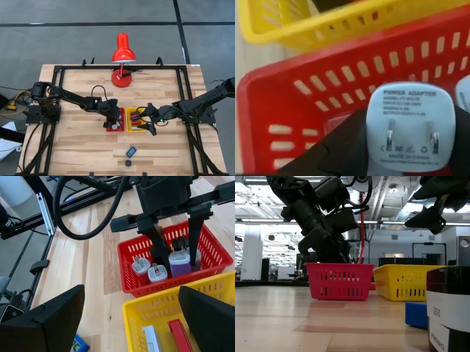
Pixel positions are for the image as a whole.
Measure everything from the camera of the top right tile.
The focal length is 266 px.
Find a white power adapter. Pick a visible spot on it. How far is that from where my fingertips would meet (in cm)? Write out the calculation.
Where the fingertips would meet: pixel (408, 117), depth ≈ 11.0 cm
White power adapter: pixel (411, 124), depth ≈ 8.9 cm
Forward = object depth - fingertip depth = 8.9 - 11.0 = -2.1 cm
Right of the fingertips ≈ -0.1 cm
Down from the fingertips ≈ -0.1 cm
Total distance = √(forward² + right² + down²) = √((-2.1)² + (-0.1)² + (-0.1)²) = 2.1 cm
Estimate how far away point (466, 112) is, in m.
0.10
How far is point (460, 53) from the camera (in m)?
0.13
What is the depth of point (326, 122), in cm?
14.7
